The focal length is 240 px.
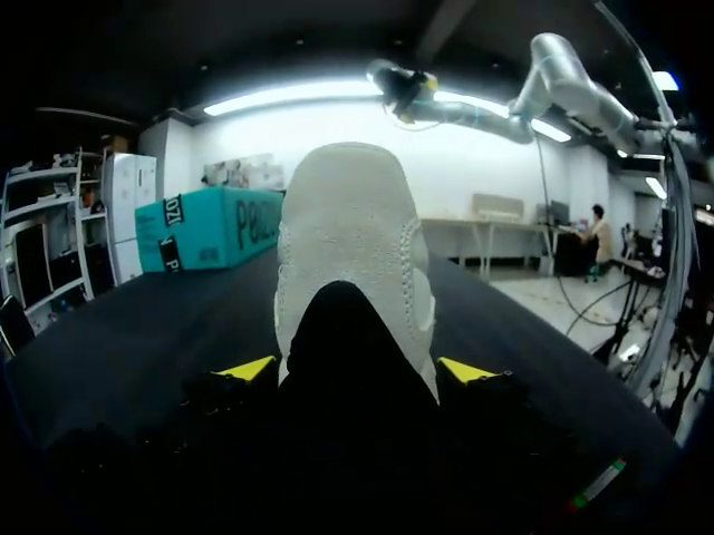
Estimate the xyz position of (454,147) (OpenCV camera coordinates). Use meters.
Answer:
(1.374, -1.788, 2.809)

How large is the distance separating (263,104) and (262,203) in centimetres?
324.3

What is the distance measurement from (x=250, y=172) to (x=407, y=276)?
10.930 ft

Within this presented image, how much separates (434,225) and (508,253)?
1.345m

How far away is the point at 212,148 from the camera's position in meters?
2.711

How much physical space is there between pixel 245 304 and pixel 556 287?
347.3 cm

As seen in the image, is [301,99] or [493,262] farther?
[493,262]

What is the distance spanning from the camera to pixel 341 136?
276.6 cm

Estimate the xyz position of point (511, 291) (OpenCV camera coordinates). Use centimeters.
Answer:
(174.8, 20.6, 227.3)

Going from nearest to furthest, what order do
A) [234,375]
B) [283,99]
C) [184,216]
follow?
[234,375], [184,216], [283,99]

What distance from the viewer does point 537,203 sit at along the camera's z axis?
2982mm

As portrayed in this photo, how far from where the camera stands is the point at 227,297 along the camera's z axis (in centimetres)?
26.5

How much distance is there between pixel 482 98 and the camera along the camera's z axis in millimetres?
2133

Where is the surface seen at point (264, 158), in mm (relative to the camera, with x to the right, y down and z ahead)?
(-1278, -1577, 2792)

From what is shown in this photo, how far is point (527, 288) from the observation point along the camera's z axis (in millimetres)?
2342

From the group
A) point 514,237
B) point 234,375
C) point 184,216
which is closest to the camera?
point 234,375

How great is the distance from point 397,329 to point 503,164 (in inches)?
155.66

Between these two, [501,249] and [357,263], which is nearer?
[357,263]

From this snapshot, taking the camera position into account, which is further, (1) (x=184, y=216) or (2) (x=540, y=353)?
(1) (x=184, y=216)

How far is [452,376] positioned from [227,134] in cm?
390.0

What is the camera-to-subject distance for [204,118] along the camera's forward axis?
251.3 centimetres

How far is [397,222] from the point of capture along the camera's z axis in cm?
7.7

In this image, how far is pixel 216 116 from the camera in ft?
8.401
